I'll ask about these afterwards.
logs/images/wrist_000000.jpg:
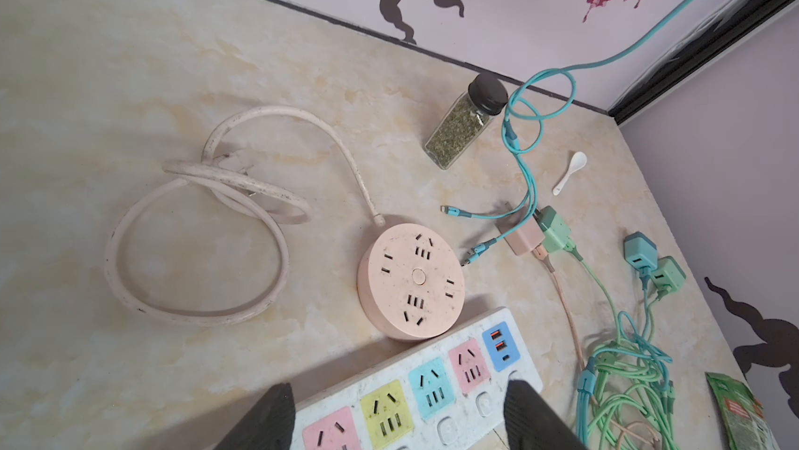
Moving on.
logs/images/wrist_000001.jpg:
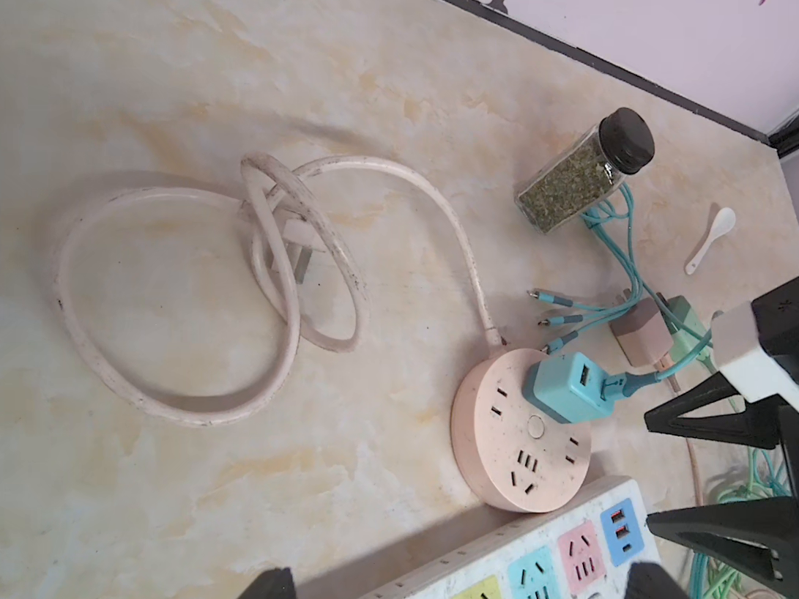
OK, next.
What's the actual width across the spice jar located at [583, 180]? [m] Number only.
0.043
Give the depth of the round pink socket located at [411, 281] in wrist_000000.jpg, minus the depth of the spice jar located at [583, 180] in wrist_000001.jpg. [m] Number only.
-0.080
